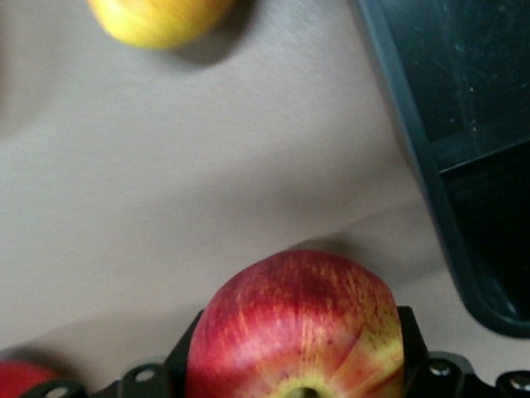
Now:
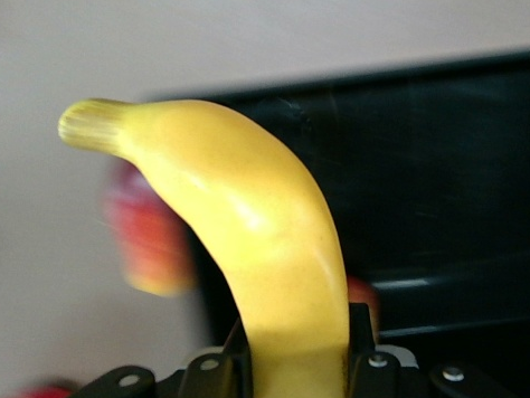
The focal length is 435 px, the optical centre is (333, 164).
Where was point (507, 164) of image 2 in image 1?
out of view
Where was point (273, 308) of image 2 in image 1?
moved
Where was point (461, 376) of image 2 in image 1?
on the gripper
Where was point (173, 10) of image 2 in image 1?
out of view
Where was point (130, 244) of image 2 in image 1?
out of view
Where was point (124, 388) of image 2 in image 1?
on the gripper
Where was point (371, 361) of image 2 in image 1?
on the gripper
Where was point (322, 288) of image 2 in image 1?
moved
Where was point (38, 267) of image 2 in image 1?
out of view
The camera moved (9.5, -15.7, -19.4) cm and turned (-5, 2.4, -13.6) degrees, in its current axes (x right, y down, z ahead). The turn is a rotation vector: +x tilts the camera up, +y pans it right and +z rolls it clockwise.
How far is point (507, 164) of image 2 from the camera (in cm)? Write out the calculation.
In image 1: out of view, so can't triangulate
Depth ≈ 33.2 cm
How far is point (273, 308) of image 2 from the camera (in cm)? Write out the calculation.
In image 1: it moved, so can't triangulate
Depth ≈ 12.4 cm
